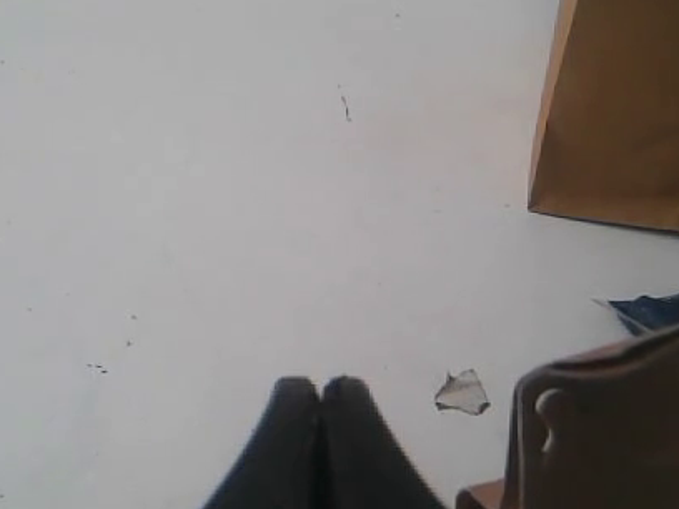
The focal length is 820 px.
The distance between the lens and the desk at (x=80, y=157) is 42.8 centimeters.
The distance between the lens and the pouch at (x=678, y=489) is 14.2 centimeters.
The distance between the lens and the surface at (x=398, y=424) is 31.6 centimeters.
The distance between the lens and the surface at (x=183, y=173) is 42.6 centimeters.
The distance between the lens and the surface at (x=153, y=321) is 34.3 centimeters.
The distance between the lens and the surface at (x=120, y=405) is 31.0 centimeters.
